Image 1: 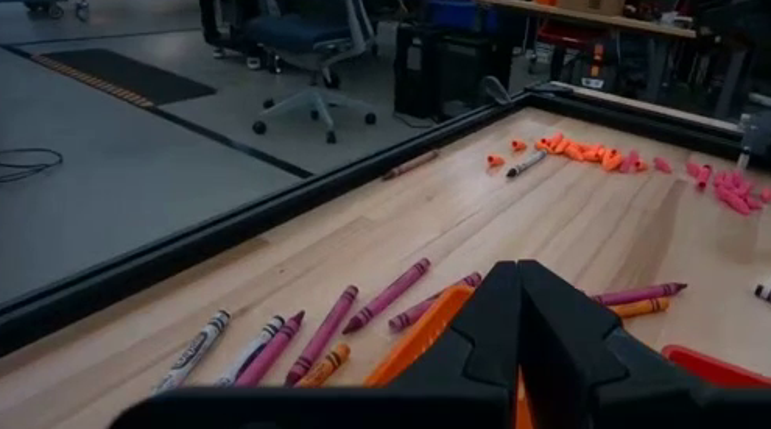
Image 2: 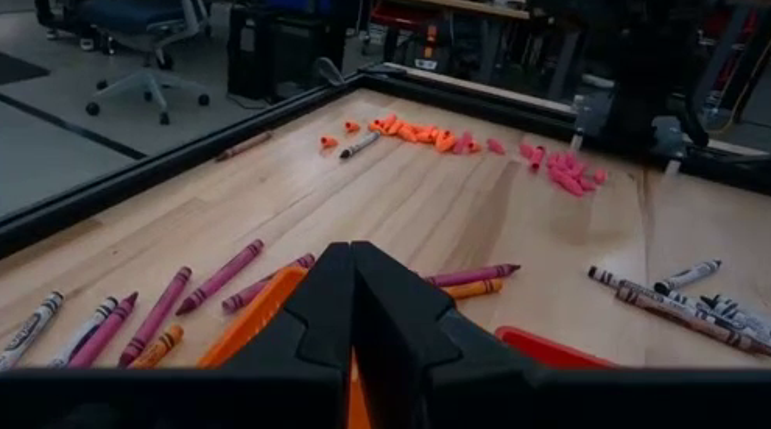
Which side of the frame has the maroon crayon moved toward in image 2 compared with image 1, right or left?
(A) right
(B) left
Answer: (B)
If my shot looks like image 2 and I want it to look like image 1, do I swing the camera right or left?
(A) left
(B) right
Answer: (A)
